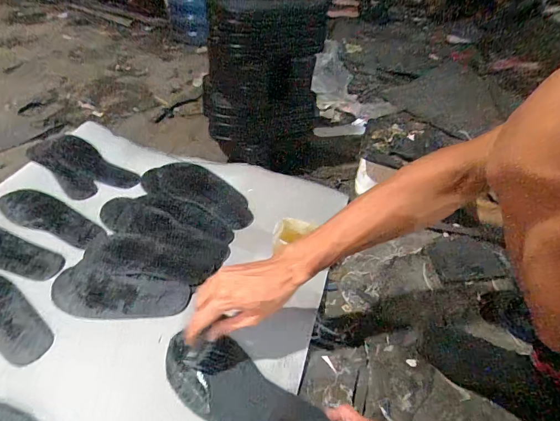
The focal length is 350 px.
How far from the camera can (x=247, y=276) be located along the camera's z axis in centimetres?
44.6

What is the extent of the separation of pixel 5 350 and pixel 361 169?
0.72 meters

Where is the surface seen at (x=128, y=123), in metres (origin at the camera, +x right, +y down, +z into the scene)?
(-0.471, -0.269, 1.076)

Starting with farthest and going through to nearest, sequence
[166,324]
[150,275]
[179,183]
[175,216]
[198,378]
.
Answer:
[179,183] > [175,216] > [150,275] > [166,324] > [198,378]

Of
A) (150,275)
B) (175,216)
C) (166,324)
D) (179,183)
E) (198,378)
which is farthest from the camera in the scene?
(179,183)

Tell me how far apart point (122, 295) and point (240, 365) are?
24.2 cm

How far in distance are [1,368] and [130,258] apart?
23.3 cm

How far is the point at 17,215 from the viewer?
68.2cm

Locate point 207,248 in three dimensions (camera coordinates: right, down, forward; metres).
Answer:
(-0.142, 0.075, 0.675)

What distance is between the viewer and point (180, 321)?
0.54 meters

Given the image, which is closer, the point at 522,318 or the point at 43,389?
the point at 43,389

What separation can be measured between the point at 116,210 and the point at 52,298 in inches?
8.64

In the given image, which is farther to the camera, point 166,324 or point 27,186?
point 27,186

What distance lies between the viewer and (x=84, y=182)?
77.6 centimetres

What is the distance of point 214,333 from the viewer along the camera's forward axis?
459 mm

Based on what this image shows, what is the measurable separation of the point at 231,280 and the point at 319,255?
118 mm

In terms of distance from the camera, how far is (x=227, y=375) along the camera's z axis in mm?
483

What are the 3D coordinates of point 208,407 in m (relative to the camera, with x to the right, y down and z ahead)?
(-0.094, 0.259, 0.454)

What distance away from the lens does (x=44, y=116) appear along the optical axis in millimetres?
933

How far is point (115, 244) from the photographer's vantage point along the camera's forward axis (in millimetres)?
665

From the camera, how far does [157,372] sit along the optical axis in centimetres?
49.1

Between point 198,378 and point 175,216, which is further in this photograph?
point 175,216

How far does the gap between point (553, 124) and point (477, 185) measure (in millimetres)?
98
